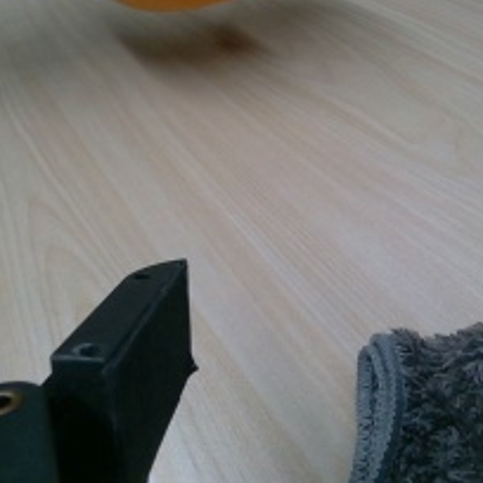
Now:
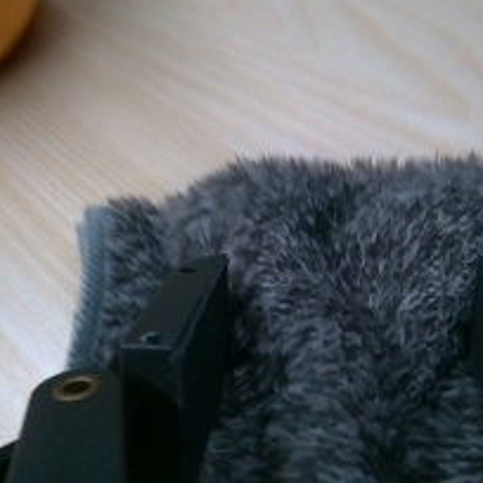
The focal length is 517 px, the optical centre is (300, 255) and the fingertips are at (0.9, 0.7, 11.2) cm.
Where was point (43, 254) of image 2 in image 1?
[298, 342]
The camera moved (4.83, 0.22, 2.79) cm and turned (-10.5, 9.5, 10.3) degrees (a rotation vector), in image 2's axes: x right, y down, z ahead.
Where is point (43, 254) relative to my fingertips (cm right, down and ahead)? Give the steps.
Match in image 1: (298, 342)
Lens distortion: small
Corrected for the turn = (298, 342) rotated by (10.5, -9.5, -10.3) degrees = (219, 254)
Disparity in x = 219 - 43 = 176 px
Pixels from centre = 219 - 300 = -81 px
Depth = (focal length * move right - pixels from centre * move ahead) / disparity = (517 * 4.83 - (-81) * 2.79) / 176 = (2497.11 - (-225.99)) / 176 = 2723.1 / 176 = 15.5 cm
Right of the camera = (x - centre x) * depth / focal length = (43 - 300) * 15.5 / 517 = -7.7 cm
Down from the camera = (y - centre y) * depth / focal length = (254 - 255) * 15.5 / 517 = 0.0 cm
Offset = (right, down, depth) - fingertips = (-7.7, 0.0, 15.5) - (0.9, 0.7, 11.2) = (-8.6, -0.7, 4.3) cm
Would closing now pinch that exact spot? no
